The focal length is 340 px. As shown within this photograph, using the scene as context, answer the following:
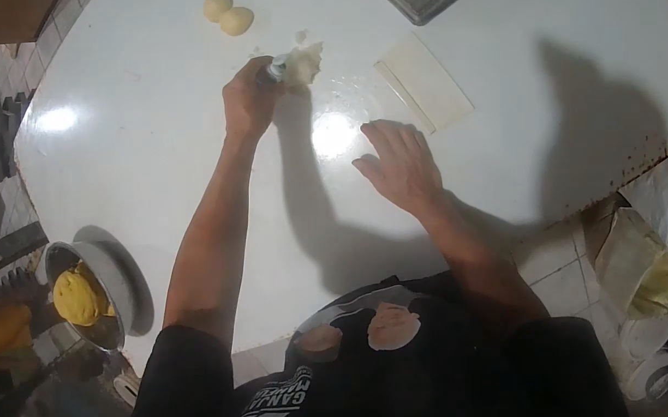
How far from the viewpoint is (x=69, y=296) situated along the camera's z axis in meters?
0.63

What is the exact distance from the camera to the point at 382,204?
23.09 inches

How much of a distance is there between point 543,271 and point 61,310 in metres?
1.75

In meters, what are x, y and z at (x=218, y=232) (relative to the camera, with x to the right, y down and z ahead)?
(-0.135, 0.027, 0.375)

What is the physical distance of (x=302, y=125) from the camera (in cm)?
56.2

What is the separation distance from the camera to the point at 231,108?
43.7 cm

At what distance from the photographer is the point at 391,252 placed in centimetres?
60.8

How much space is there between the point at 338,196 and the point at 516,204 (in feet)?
1.02

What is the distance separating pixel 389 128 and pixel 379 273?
10.73 inches

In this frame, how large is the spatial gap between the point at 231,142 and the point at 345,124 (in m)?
0.21

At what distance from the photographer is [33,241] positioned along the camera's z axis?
1929 mm

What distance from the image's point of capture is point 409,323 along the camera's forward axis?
329 mm

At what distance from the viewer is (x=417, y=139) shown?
50.5cm

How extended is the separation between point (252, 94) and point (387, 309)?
0.33 metres

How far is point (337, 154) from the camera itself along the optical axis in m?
0.57

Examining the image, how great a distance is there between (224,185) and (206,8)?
1.221 feet

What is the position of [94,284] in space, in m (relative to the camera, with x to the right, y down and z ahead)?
(-0.607, 0.187, 0.675)

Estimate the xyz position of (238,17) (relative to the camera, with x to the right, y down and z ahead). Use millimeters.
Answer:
(-165, -343, 510)
